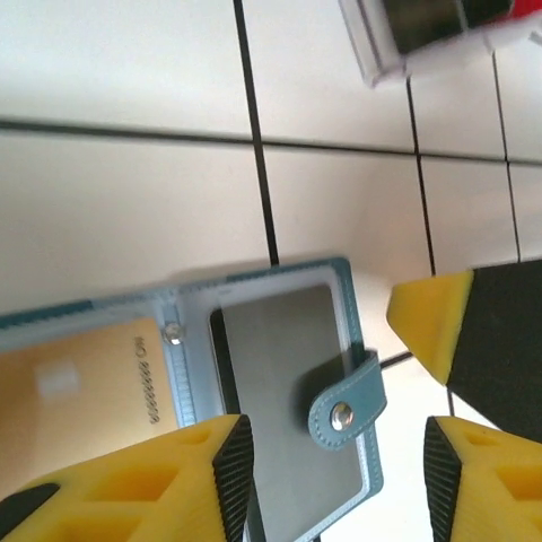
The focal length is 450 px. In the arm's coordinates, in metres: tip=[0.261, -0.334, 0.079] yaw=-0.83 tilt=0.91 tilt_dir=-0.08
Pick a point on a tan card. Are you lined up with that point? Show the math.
Tan card: at (59, 403)
Where the gripper would land if lowered straight down: (198, 399)
Offset right in the image ≈ -0.038 m
Offset up in the image ≈ 0.003 m
Image right, in the arm's axes = (cos(yaw), sin(yaw)) = (cos(-0.83), sin(-0.83)) = (0.675, -0.738)
Image up, in the arm's axes = (-sin(yaw), cos(yaw)) = (0.738, 0.675)
Move = offset right · image right + offset up · image up = -0.038 · (0.675, -0.738) + 0.003 · (0.738, 0.675) = (-0.023, 0.030) m
Goal = tip + move = (0.261, -0.334) + (-0.023, 0.030) = (0.238, -0.304) m
Distance to move = √((-0.023)² + 0.030²) = 0.038 m
Lined up (within 0.02 m)? 0.038 ≥ 0.02, so no
